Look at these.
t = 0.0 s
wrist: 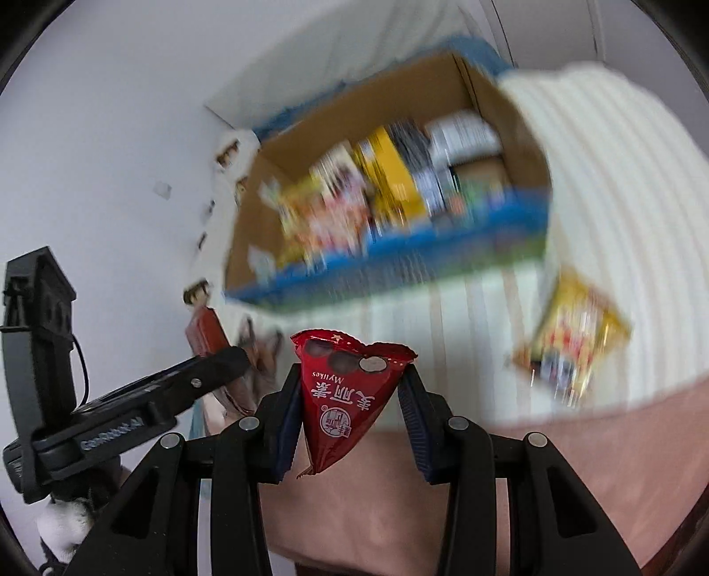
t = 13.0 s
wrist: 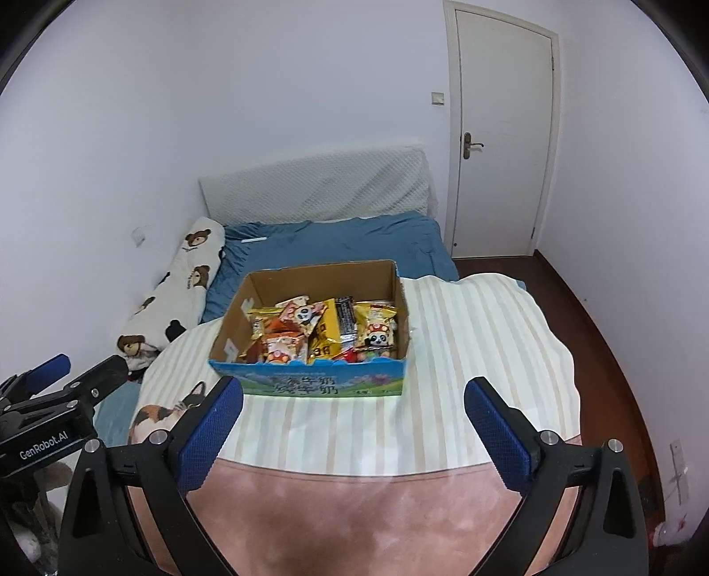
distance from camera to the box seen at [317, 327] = 60.0 cm
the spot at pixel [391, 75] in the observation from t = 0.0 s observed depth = 28.5 cm
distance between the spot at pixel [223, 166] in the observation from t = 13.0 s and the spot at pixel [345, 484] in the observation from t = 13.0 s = 197.9 cm
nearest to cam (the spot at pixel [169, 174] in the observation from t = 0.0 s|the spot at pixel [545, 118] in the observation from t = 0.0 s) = the spot at pixel [545, 118] in the observation from t = 0.0 s
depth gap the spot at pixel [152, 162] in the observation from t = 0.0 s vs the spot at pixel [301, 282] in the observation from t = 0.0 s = 80.5 cm
